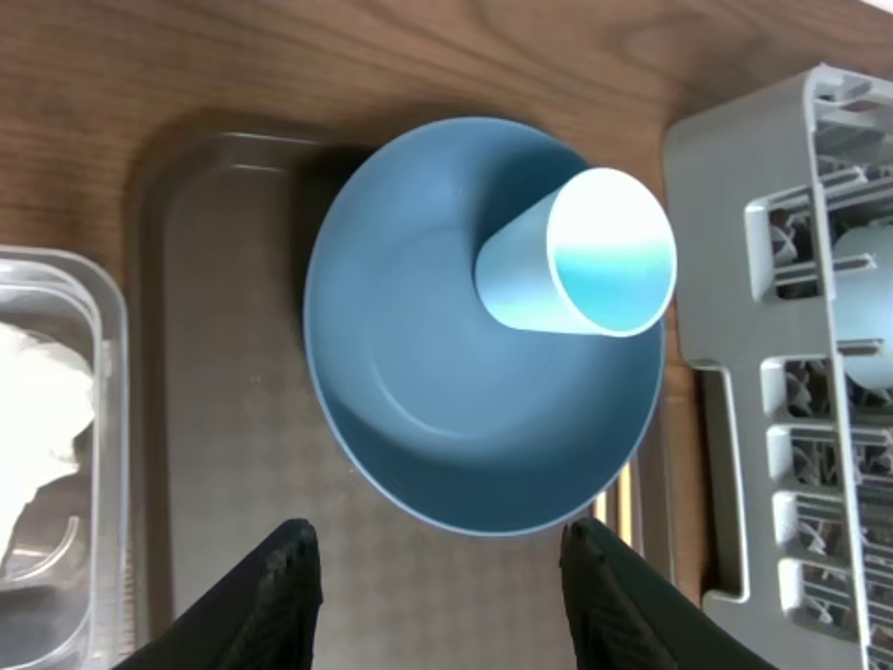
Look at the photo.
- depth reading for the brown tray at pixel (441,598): 32 cm.
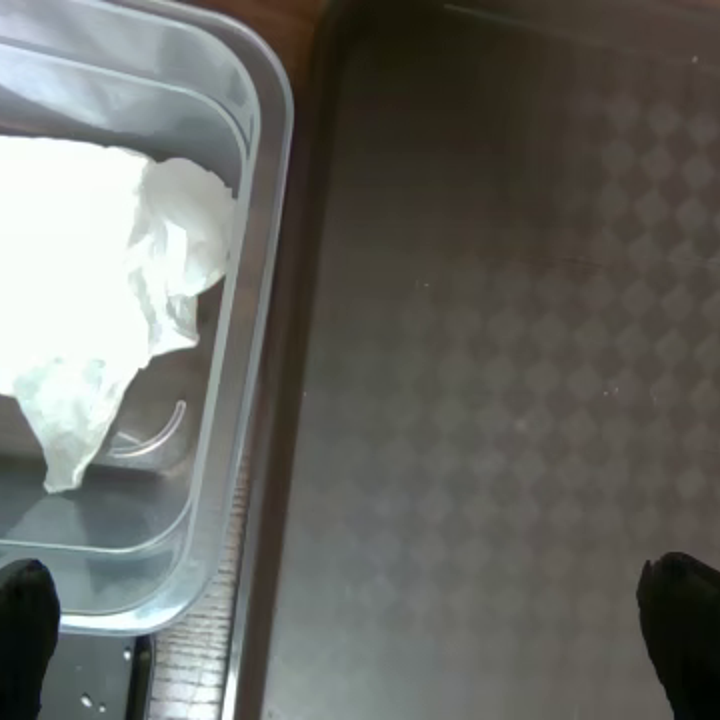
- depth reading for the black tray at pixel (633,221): 25 cm.
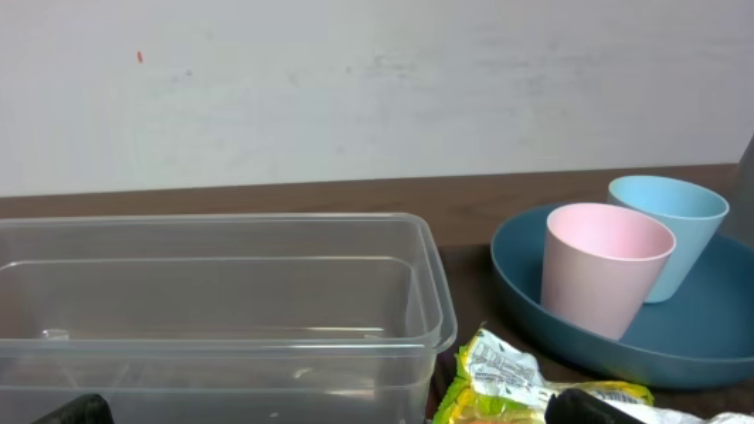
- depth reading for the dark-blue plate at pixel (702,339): 33 cm.
